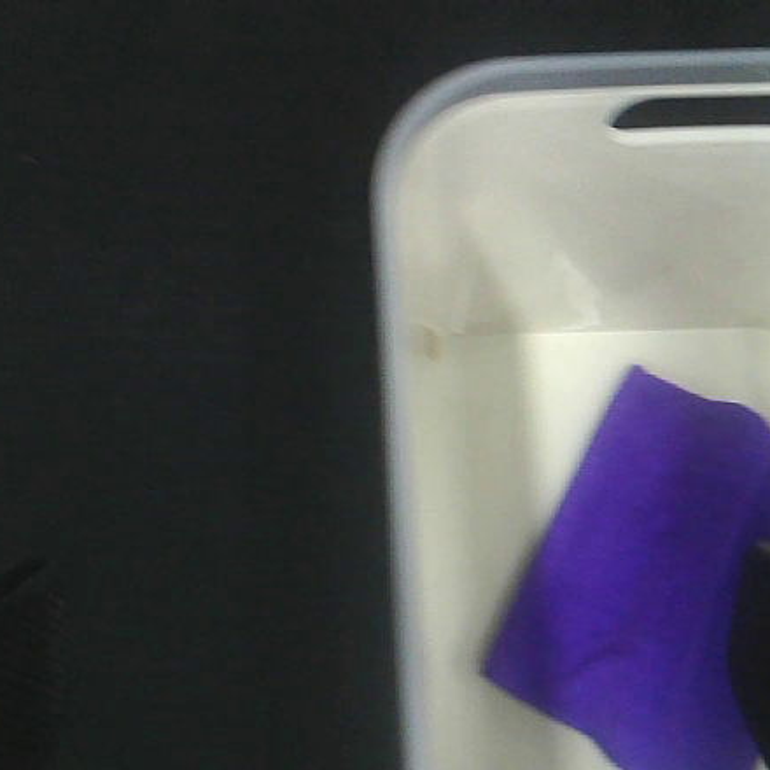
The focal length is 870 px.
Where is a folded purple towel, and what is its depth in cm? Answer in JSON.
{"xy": [660, 604], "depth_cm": 41.8}
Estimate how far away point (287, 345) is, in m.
0.454
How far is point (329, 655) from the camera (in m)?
0.420
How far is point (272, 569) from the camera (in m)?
0.428
